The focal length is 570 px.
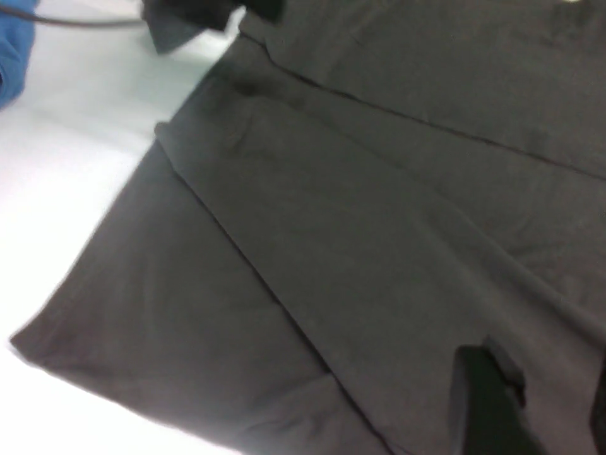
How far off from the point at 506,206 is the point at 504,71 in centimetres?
14.3

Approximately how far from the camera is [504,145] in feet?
1.546

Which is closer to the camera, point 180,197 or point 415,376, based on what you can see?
point 415,376

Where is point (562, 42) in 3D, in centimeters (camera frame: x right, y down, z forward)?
(23.5, -16.8, 51.4)

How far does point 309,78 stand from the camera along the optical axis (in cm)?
54.1

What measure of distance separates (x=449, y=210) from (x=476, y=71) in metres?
0.148

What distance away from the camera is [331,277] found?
17.22 inches

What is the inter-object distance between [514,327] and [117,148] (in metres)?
0.378

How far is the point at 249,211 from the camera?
47.8cm

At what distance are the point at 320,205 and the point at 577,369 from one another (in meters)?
0.225

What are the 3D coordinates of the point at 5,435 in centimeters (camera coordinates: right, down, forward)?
(-21.4, 15.0, 42.3)

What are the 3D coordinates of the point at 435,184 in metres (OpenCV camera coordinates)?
(0.108, -0.035, 0.464)

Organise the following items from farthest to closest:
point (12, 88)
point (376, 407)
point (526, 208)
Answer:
point (12, 88) → point (526, 208) → point (376, 407)

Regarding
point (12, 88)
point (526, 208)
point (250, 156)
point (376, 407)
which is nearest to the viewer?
point (376, 407)

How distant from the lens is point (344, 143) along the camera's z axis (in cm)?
49.8

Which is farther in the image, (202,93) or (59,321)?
(202,93)

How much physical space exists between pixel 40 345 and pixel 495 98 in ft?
1.393

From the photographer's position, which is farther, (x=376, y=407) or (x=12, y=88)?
(x=12, y=88)

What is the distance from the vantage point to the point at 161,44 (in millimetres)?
588

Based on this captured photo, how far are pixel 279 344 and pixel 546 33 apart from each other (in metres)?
0.372

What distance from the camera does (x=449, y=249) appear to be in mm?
434

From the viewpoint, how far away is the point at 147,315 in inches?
17.65

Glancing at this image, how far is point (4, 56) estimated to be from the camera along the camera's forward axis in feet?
1.912
